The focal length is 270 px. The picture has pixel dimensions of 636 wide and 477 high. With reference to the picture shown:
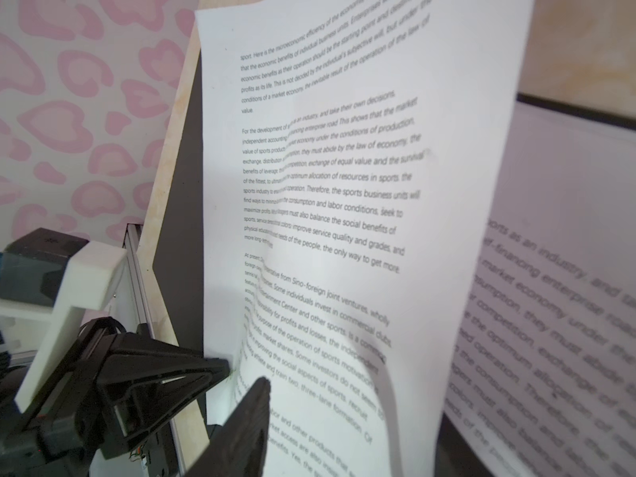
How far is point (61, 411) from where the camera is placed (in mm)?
154

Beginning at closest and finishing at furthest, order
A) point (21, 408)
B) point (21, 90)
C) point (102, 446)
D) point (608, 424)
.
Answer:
1. point (608, 424)
2. point (21, 408)
3. point (102, 446)
4. point (21, 90)

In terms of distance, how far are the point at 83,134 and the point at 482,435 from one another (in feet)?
1.916

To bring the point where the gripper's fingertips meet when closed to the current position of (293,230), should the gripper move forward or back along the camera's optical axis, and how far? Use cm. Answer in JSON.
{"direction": "forward", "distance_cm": 6.0}

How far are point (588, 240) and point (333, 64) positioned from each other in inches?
5.11

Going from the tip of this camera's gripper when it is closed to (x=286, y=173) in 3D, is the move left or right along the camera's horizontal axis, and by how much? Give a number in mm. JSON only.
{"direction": "left", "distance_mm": 24}

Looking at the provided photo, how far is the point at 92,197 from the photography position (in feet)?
1.608

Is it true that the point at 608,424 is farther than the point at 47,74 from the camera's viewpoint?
No

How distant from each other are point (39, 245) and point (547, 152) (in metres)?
0.233

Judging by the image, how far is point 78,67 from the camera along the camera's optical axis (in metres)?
0.392

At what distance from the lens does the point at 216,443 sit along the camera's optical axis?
0.066 m

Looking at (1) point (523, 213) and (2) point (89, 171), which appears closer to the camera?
(1) point (523, 213)

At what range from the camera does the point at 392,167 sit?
103mm

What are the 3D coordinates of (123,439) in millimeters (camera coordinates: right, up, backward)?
(-132, -128, -190)

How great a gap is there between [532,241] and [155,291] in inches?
17.25

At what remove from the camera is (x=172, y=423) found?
1.042 ft

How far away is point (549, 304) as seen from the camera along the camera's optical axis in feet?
0.270

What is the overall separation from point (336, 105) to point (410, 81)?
0.144 feet

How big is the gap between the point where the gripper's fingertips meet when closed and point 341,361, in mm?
34

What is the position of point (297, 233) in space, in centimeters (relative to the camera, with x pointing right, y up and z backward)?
(-1.1, 0.2, -14.9)

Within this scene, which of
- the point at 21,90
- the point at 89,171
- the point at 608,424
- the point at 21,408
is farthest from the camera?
the point at 89,171

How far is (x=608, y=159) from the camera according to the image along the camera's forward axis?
74 millimetres

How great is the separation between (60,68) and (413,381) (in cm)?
54.7

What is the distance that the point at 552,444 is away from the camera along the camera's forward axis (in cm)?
8.0

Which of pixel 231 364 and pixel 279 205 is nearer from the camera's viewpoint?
pixel 279 205

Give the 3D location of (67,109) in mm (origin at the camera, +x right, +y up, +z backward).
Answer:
(-361, 175, -411)

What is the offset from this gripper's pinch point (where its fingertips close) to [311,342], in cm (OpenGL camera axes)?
(-0.8, 0.0, -4.6)
